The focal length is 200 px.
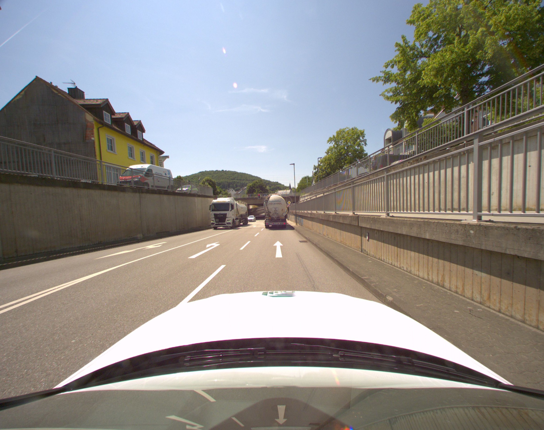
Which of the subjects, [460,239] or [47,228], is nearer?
[460,239]

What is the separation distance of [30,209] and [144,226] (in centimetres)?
696

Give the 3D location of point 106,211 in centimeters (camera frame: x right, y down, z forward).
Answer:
(-968, -14, 1167)

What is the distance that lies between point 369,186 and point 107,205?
538 inches

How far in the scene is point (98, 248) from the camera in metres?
9.76

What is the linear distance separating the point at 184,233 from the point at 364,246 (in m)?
16.6

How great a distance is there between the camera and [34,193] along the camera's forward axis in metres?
8.20

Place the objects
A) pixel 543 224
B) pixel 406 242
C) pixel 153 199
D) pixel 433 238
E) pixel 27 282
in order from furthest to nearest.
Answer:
1. pixel 153 199
2. pixel 27 282
3. pixel 406 242
4. pixel 433 238
5. pixel 543 224

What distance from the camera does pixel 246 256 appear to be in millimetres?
7655

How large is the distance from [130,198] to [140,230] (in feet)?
7.78

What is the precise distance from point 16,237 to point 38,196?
171 cm

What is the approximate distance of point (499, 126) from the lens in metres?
2.64

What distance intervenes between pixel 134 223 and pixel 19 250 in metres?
6.25

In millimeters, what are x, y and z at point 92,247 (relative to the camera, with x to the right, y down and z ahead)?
(-8999, 1629, 9961)

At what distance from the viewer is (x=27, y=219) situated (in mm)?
7918

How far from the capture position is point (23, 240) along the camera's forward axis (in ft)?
25.5

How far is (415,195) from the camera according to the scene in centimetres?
434

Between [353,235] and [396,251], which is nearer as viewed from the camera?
[396,251]

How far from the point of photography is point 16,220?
24.8ft

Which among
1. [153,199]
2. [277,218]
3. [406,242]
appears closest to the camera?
[406,242]

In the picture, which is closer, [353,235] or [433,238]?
[433,238]

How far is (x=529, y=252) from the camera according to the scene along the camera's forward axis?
7.37 feet

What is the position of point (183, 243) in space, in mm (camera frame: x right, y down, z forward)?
(-5343, 1693, 11804)
